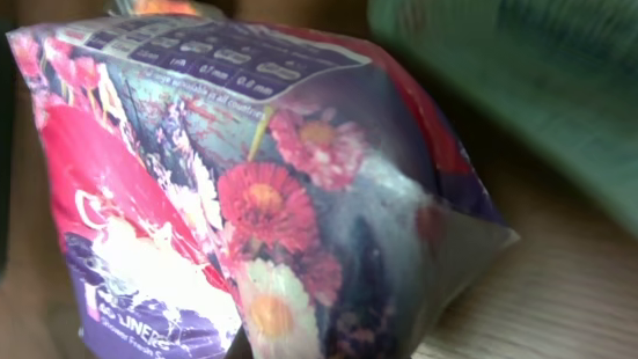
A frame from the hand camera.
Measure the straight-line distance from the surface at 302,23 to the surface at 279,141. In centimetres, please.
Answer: 13.6 cm
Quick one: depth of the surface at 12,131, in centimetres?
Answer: 41.6 cm
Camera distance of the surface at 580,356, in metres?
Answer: 0.121 m
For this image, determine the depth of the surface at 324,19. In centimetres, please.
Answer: 17.4 cm
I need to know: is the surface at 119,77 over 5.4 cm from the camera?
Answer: yes
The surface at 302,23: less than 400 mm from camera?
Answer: yes
